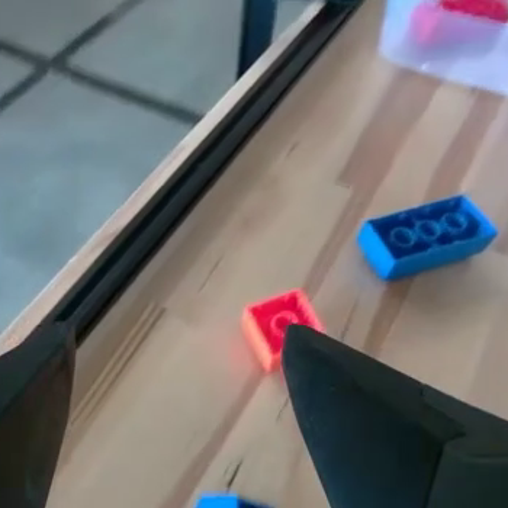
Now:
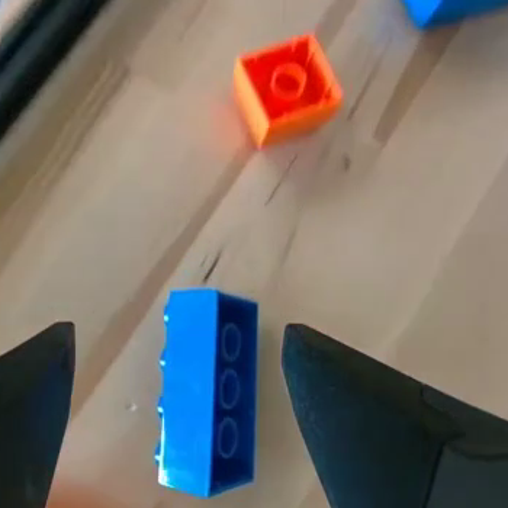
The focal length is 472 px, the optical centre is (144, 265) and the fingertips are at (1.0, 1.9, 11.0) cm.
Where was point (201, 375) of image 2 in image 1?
out of view
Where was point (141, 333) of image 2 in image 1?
out of view
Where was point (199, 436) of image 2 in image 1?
out of view
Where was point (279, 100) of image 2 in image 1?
[279, 337]
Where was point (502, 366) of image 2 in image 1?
out of view
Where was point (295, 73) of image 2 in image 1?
[289, 317]
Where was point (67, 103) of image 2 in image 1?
[117, 334]
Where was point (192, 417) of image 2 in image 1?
out of view
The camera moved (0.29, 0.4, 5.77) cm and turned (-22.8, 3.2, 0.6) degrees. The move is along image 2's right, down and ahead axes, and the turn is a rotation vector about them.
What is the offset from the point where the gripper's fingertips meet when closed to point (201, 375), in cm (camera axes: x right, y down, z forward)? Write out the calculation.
In image 1: out of view, so can't triangulate
Depth ≈ 15.2 cm
Right of the camera = (x − centre x) × depth ÷ focal length = (201 − 144) × 15.2 ÷ 472 = 1.8 cm
Down from the camera = (y − centre y) × depth ÷ focal length = (375 − 265) × 15.2 ÷ 472 = 3.5 cm
Offset = (right, down, depth) − fingertips = (1.8, 3.5, 15.2) − (1.0, 1.9, 11.0) = (0.8, 1.6, 4.2) cm
Between the fingers? no
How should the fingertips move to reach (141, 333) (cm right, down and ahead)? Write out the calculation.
In image 1: out of view, so can't triangulate
Depth ≈ 18.8 cm
Right of the camera = (x − centre x) × depth ÷ focal length = (141 − 144) × 18.8 ÷ 472 = -0.1 cm
Down from the camera = (y − centre y) × depth ÷ focal length = (333 − 265) × 18.8 ÷ 472 = 2.7 cm
Offset = (right, down, depth) − fingertips = (-0.1, 2.7, 18.8) − (1.0, 1.9, 11.0) = (-1.1, 0.8, 7.8) cm
Between the fingers? no
